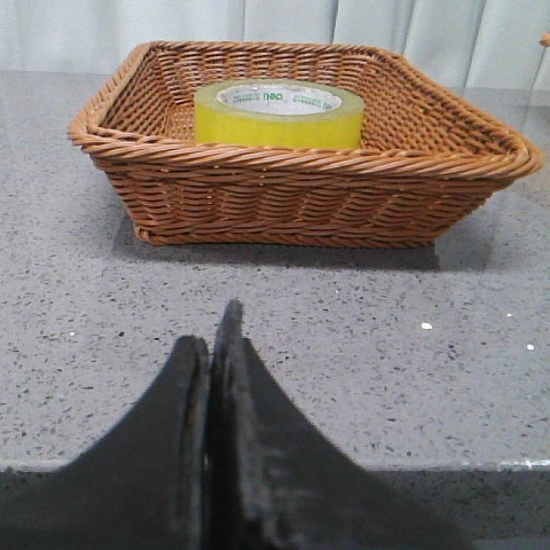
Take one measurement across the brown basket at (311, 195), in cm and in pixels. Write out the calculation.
Actual span ≈ 23.1 cm
Opposite edges: (72, 141), (535, 147)
Apparent span = sqrt((535 - 72)^2 + (147 - 141)^2) = 463 px
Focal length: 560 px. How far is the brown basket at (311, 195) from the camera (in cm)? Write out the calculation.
Distance from the camera = focal length * actual span / apparent span = 560 * 23.1 / 463 = 27.9 cm
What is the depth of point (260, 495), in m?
0.058
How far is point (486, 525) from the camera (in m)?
0.194
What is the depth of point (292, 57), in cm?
55.5
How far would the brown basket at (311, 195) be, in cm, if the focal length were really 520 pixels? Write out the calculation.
Distance from the camera = focal length * actual span / apparent span = 520 * 23.1 / 463 = 25.9 cm
